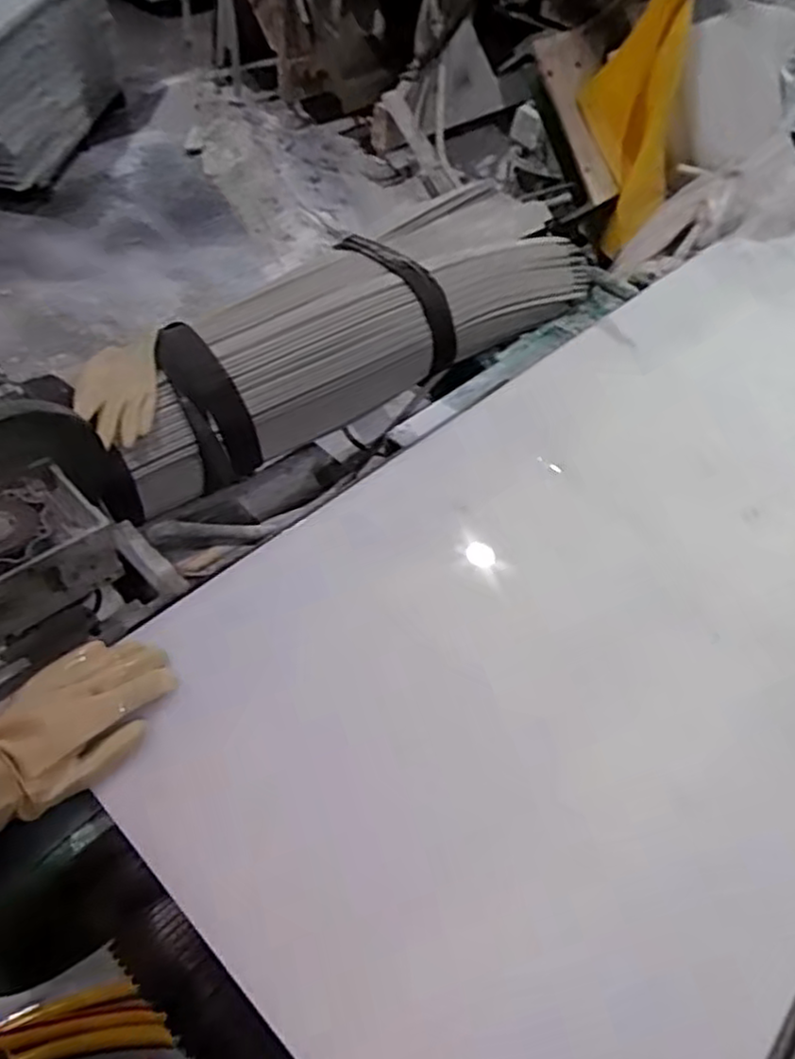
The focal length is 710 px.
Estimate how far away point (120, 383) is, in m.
0.970
